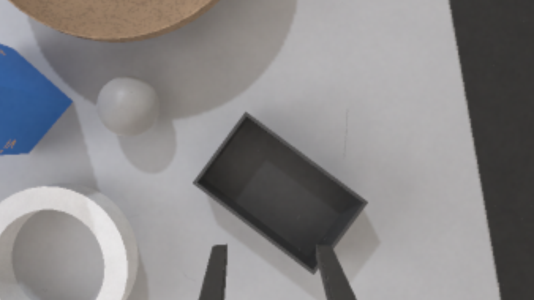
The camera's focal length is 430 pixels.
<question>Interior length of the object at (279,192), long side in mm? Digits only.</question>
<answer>89</answer>
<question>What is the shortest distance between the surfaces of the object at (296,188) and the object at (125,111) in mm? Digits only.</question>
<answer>45</answer>
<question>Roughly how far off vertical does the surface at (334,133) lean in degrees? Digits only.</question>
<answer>90</answer>
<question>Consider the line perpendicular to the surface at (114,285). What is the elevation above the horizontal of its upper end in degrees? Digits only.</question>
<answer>89</answer>
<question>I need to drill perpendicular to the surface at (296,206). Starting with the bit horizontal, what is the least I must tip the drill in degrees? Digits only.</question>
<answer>90</answer>
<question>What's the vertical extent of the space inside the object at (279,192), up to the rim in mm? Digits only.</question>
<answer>31</answer>
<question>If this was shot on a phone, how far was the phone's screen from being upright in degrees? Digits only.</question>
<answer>89</answer>
